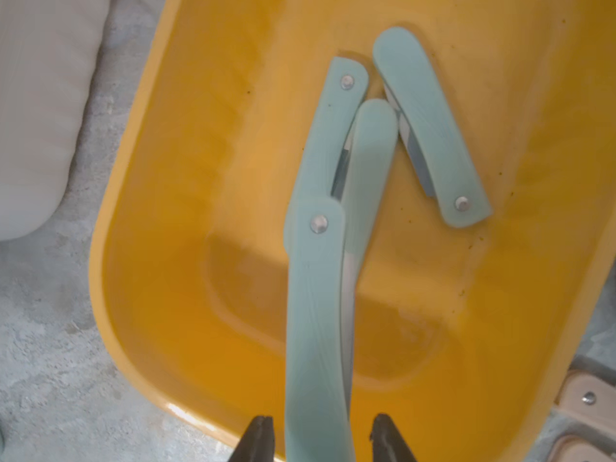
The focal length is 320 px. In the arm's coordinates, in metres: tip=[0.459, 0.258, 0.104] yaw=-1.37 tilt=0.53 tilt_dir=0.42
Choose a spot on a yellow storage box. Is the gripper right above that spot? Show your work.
Yellow storage box: pixel (150, 187)
Where the gripper would land: (323, 425)
Gap right in the image: about -0.078 m
Gap up in the image: about 0.074 m
Image right, in the arm's axes = (cos(yaw), sin(yaw)) = (cos(-1.37), sin(-1.37)) = (0.199, -0.980)
Image up, in the arm's axes = (-sin(yaw), cos(yaw)) = (0.980, 0.199)
Move = gap right * image right + gap up * image up = -0.078 * (0.199, -0.980) + 0.074 * (0.980, 0.199) = (0.057, 0.091) m
New position = tip + move = (0.459, 0.258) + (0.057, 0.091) = (0.516, 0.349) m
Length of the move = sqrt(0.057^2 + 0.091^2) = 0.107 m
Lined up (within 0.02 m)? 0.107 >= 0.02, so no
